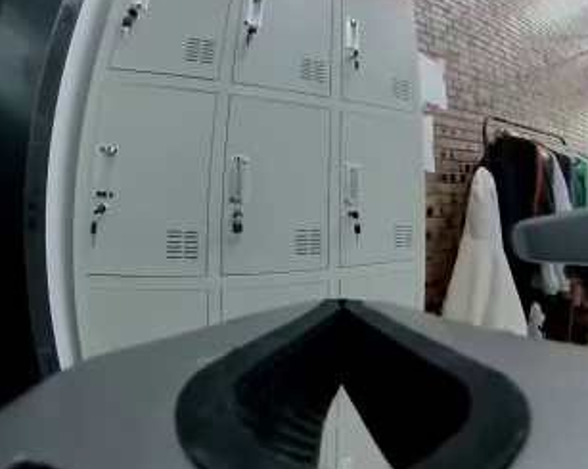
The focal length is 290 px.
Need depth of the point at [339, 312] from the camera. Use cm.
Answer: 10.7cm.
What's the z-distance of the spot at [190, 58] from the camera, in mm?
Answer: Depth: 577mm.
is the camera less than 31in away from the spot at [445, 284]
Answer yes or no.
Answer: No.
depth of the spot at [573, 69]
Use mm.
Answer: Looks like 2031mm.
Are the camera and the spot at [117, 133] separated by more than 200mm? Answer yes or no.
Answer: Yes.
